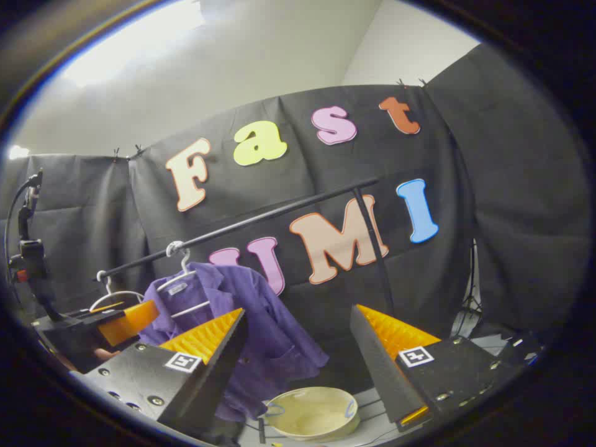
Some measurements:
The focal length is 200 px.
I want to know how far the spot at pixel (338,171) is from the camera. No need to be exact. Close to 31 inches.
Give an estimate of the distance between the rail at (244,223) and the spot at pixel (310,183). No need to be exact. It comes to 16 inches.
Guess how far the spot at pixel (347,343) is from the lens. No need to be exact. Close to 28 inches.
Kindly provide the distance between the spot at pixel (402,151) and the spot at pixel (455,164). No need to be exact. Roughly 13 inches.
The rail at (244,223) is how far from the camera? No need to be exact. The rail at (244,223) sits about 17 inches away.
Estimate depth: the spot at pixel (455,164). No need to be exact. Approximately 29 inches.
